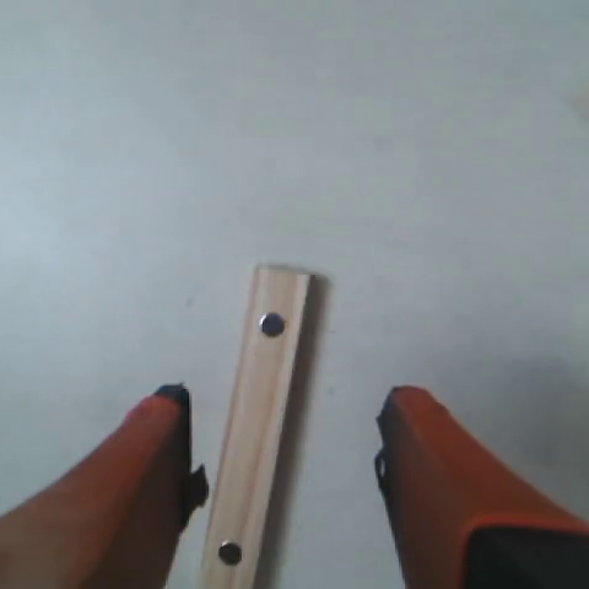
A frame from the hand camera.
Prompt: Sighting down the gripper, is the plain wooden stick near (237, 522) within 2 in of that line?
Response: Nope

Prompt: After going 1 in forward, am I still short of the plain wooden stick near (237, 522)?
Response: Yep

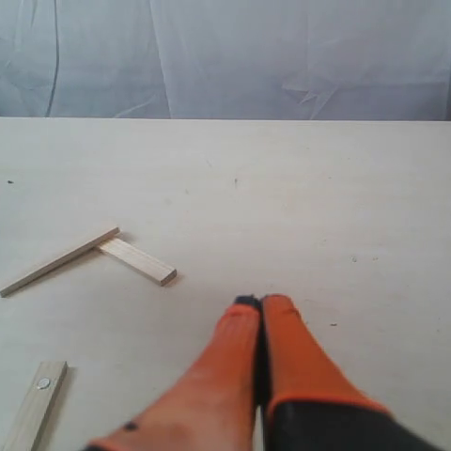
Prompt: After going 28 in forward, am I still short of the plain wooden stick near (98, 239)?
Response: Nope

